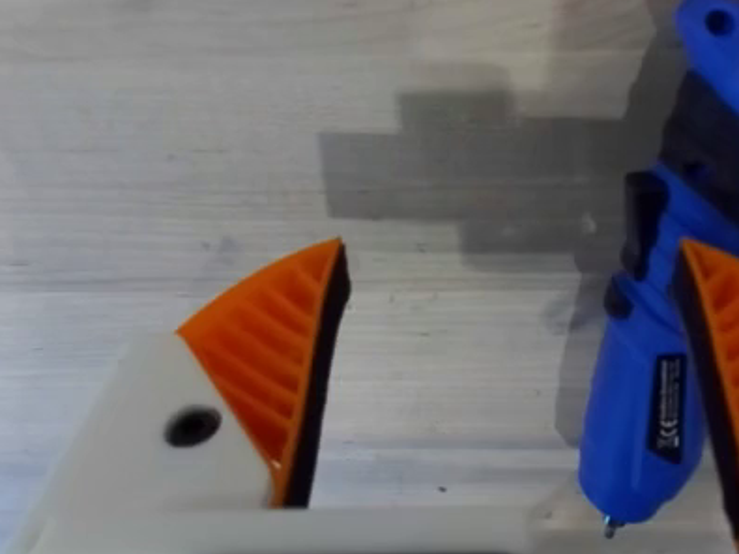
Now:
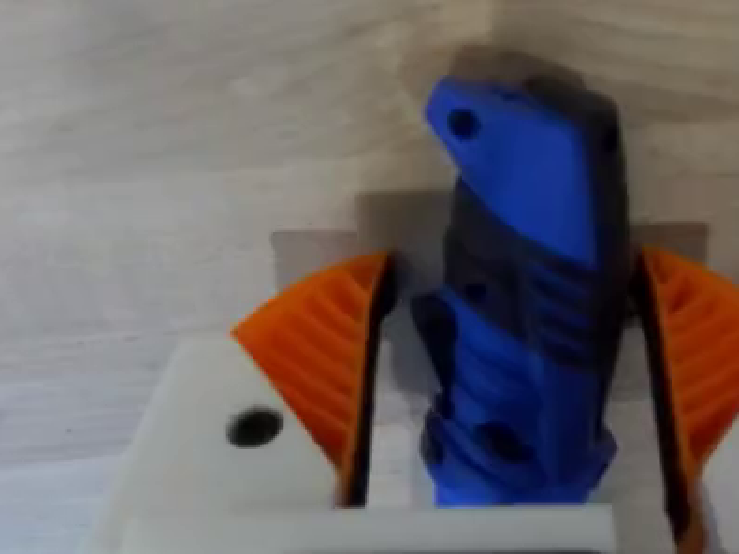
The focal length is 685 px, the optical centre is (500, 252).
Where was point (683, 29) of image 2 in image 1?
out of view
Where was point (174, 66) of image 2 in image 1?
out of view
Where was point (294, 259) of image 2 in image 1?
[514, 138]
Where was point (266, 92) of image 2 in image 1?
out of view
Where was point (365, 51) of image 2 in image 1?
out of view
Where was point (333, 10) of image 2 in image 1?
out of view
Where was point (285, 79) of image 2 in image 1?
out of view
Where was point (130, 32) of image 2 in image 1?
out of view
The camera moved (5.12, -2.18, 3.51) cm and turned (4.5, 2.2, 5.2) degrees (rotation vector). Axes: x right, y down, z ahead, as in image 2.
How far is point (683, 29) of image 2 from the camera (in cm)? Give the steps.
Match in image 1: out of view, so can't triangulate
Estimated depth ≈ 16.8 cm
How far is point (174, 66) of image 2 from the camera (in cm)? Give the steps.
Match in image 1: out of view, so can't triangulate
Estimated depth ≈ 16.7 cm
